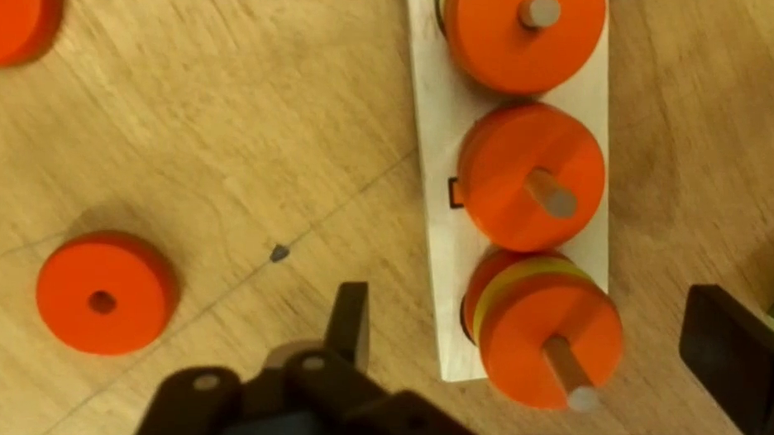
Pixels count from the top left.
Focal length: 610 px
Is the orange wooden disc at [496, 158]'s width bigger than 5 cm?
no
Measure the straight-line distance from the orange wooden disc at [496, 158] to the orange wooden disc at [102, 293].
The straight-line distance between the orange wooden disc at [496, 158] and the orange wooden disc at [102, 293] is 11.9 cm.
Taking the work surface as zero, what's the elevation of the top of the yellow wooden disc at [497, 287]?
The top of the yellow wooden disc at [497, 287] is 3.3 cm above the work surface.
